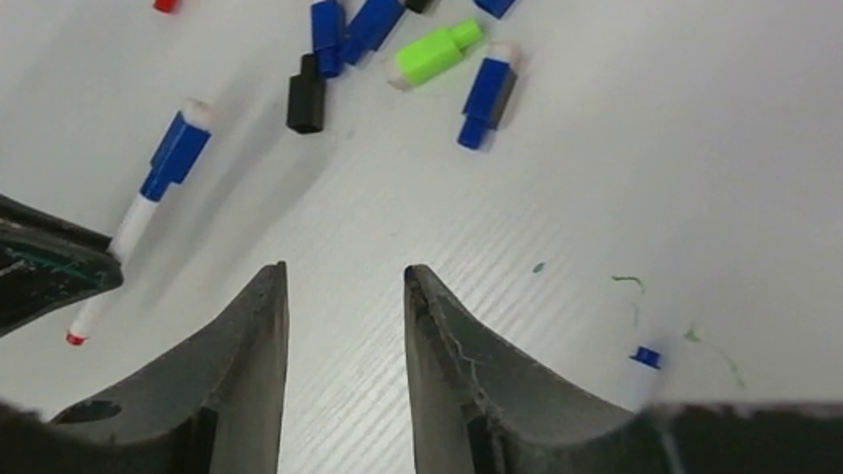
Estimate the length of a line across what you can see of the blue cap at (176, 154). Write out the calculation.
Actual size: about 4.1 cm
Endpoints: (152, 199), (204, 104)
Size in pixels = sqrt((204 - 152)^2 + (199 - 104)^2) = 108 px
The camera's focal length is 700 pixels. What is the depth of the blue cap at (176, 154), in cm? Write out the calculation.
Distance = focal length * actual size / size in pixels = 700 * 4.1 / 108 = 26.6 cm
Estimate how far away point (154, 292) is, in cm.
32.3
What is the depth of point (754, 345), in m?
0.21
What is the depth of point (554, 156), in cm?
25.7
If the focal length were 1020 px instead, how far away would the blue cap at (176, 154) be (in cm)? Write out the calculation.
Distance = focal length * actual size / size in pixels = 1020 * 4.1 / 108 = 38.7 cm
